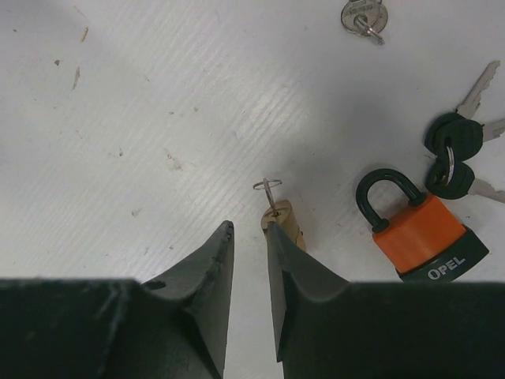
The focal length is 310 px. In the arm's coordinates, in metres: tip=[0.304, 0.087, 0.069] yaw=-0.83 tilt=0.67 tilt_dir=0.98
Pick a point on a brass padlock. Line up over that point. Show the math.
Brass padlock: at (279, 213)
Where the gripper would land: (265, 202)
Gap right in the picture ≈ 0.011 m
Gap up in the picture ≈ -0.001 m
Picture right, in the arm's axes = (cos(yaw), sin(yaw)) = (cos(-0.83), sin(-0.83)) = (0.675, -0.738)
Picture up, in the arm's axes = (-sin(yaw), cos(yaw)) = (0.738, 0.675)
Move = gap right · picture right + gap up · picture up = 0.011 · (0.675, -0.738) + (-0.001) · (0.738, 0.675) = (0.007, -0.009) m
Goal = tip + move = (0.304, 0.087) + (0.007, -0.009) = (0.311, 0.078) m
Distance to move = √(0.007² + (-0.009)²) = 0.011 m
Lined up before the move (within 0.02 m)? 0.011 < 0.02, so yes
